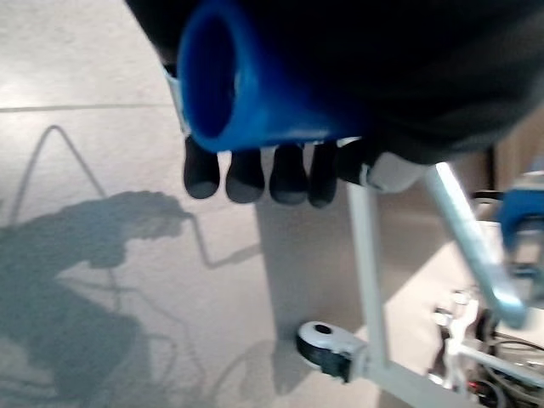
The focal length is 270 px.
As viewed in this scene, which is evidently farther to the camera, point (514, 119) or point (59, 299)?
point (59, 299)

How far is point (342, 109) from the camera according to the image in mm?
77

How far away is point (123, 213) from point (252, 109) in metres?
0.409

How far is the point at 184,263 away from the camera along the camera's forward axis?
455 millimetres

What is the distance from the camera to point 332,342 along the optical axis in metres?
0.542

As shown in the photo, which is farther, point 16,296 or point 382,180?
point 16,296

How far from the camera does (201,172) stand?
107mm

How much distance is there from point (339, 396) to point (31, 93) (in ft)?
2.774

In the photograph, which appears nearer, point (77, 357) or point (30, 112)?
point (30, 112)

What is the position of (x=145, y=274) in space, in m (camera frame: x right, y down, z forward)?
(-0.208, 0.087, 0.420)

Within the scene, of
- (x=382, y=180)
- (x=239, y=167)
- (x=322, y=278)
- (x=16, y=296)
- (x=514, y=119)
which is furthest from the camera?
(x=322, y=278)

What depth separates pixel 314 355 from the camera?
0.535 meters

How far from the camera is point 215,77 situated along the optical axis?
2.94 inches

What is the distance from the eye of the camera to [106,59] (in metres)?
0.386

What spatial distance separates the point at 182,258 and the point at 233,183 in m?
0.367

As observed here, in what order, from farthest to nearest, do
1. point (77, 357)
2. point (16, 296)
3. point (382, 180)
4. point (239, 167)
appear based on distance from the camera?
point (77, 357), point (16, 296), point (239, 167), point (382, 180)

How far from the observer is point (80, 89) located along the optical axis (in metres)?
0.368

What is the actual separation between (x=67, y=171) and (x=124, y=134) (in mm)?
92

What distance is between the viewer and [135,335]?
16.24 inches

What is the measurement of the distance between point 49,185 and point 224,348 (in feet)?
1.243

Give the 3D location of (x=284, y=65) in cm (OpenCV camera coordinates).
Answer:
(0.1, -3.6, 6.2)

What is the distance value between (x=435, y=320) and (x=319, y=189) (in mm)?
1423

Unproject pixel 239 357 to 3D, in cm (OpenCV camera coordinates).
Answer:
(-7.5, 26.7, 51.6)
